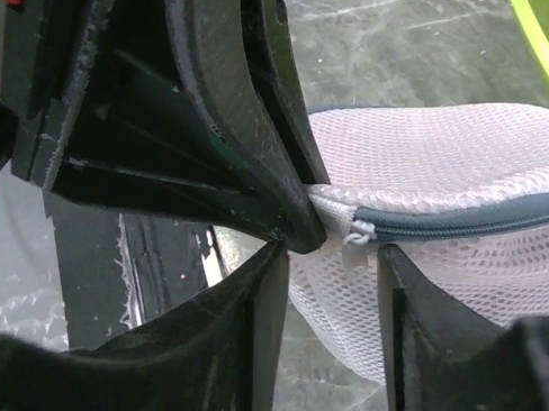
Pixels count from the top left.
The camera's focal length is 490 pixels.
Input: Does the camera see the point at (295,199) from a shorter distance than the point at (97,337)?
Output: Yes
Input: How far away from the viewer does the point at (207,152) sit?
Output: 12.6 cm
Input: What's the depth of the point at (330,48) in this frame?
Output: 37.4 cm
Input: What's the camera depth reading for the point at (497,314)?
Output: 17.3 cm
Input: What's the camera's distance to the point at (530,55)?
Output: 31.0 cm
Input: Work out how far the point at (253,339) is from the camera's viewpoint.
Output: 10.8 cm
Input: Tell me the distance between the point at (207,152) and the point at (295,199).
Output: 2.7 cm
